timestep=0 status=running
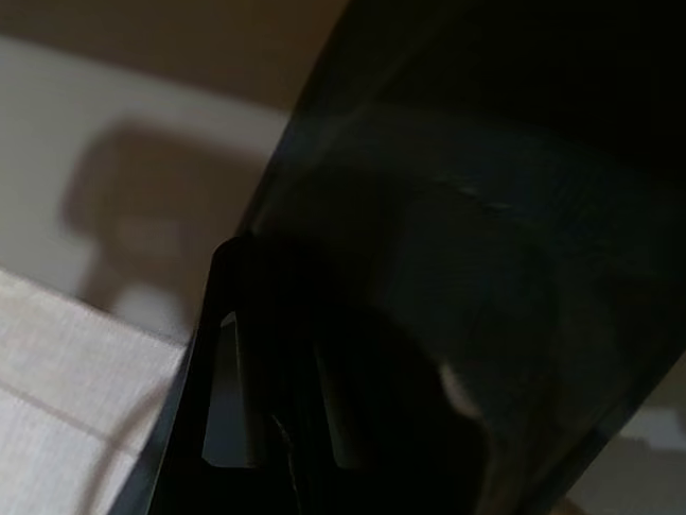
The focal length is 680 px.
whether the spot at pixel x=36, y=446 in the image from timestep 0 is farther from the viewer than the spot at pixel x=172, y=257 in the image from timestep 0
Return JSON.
{"estimate": true}
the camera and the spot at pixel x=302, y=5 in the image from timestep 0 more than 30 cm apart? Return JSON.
{"estimate": false}
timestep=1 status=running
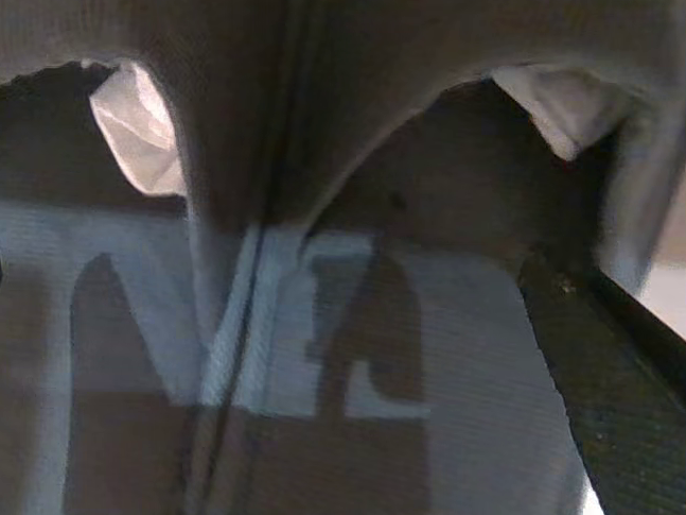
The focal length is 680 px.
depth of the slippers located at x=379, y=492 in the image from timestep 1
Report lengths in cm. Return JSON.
{"estimate_cm": 16}
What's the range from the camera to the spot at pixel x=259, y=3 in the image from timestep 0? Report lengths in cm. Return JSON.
{"estimate_cm": 19}
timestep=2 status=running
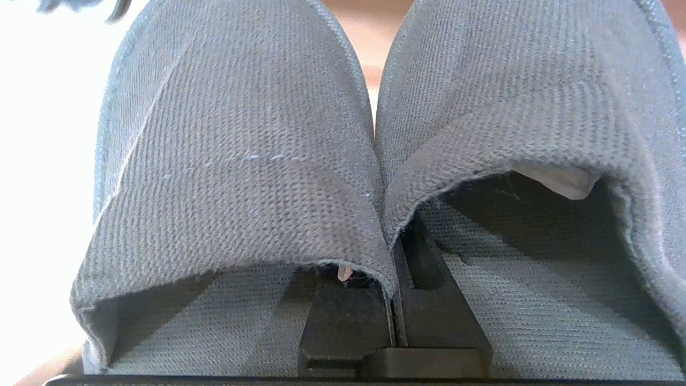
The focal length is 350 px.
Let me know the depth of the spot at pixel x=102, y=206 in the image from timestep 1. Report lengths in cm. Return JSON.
{"estimate_cm": 15}
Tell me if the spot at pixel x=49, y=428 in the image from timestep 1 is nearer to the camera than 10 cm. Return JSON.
{"estimate": false}
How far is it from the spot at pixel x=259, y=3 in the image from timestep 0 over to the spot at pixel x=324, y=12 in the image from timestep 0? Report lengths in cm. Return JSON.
{"estimate_cm": 2}
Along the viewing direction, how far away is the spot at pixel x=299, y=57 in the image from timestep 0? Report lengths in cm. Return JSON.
{"estimate_cm": 19}
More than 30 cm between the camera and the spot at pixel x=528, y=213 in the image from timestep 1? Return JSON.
{"estimate": false}
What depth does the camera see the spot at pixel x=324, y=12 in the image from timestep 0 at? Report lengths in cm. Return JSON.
{"estimate_cm": 19}
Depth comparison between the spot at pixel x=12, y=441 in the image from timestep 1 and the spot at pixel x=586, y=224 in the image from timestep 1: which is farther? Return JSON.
{"estimate": "spot at pixel x=586, y=224 in the image from timestep 1"}
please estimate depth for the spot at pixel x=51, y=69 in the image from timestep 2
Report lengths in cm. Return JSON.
{"estimate_cm": 54}
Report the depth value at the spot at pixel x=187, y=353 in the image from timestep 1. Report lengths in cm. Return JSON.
{"estimate_cm": 15}
